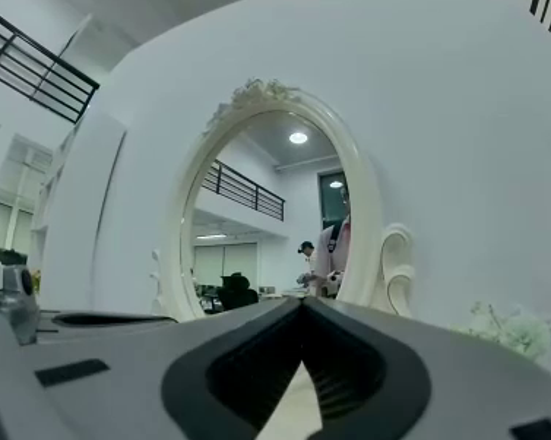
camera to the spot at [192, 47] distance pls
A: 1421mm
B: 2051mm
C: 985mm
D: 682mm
C
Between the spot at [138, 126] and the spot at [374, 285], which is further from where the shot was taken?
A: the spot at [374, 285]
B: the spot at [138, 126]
B
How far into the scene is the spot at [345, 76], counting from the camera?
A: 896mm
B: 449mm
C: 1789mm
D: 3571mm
B
